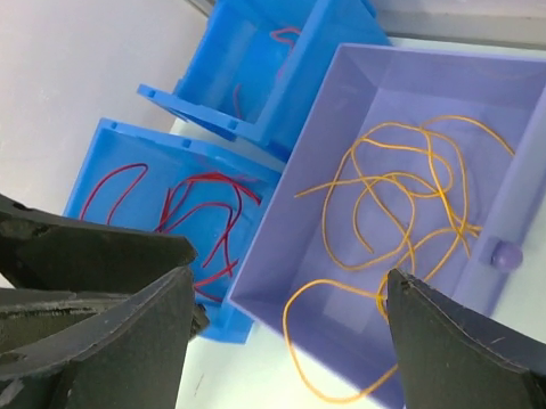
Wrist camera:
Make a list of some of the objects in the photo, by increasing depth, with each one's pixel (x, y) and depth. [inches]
1. yellow string: [413, 186], 14.1 in
2. blue plastic bin: [169, 160], 20.7 in
3. red string: [176, 196], 21.4 in

